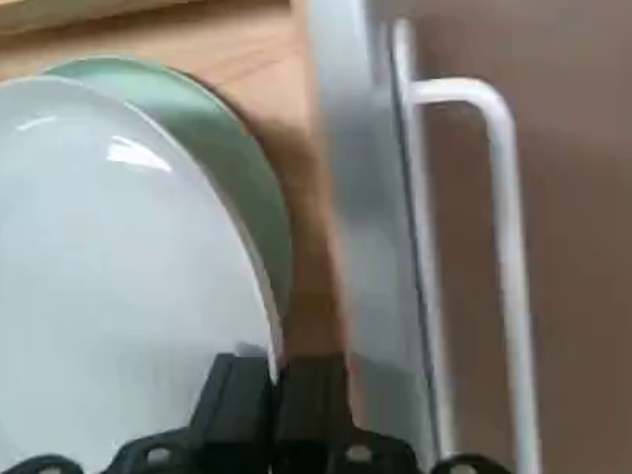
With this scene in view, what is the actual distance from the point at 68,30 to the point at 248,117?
103 mm

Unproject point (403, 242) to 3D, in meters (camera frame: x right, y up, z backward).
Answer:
(0.024, -0.001, -0.169)

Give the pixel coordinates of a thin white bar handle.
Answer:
[506,218]

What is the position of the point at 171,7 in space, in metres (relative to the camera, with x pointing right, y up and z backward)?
(-0.069, 0.109, -0.282)

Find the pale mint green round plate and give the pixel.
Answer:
(242, 163)

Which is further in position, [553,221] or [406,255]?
[553,221]

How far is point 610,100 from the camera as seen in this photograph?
0.41m

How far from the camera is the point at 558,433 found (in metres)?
0.49

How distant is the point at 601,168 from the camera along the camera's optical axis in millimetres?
425

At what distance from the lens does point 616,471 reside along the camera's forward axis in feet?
1.62

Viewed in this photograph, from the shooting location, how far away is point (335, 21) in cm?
15.1

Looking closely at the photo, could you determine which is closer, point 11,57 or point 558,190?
point 11,57

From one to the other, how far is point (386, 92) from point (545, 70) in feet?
0.98

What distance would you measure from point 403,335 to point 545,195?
30.9 centimetres

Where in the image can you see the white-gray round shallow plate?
(60, 280)

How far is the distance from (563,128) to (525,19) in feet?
0.26

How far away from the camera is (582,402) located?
48.2cm

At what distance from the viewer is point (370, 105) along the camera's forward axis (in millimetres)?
155

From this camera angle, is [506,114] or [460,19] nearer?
[506,114]

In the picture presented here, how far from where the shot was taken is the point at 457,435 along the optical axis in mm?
520
